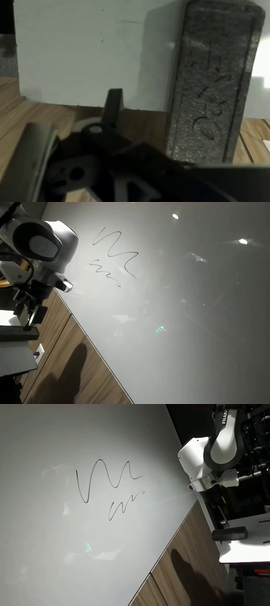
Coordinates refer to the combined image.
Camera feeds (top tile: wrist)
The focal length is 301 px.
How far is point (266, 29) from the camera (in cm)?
22.0
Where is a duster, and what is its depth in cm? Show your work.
Location: (216, 79)
Edges: (174, 74), (248, 86)
Size in pixels = √((248 - 174)² + (86 - 74)²) = 75 px
True size ≈ 5.3 cm
Distance = focal length · true size / size in pixels = 301 · 5.3 / 75 = 21.3 cm
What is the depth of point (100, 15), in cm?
23.2
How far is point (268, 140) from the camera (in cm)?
82.4
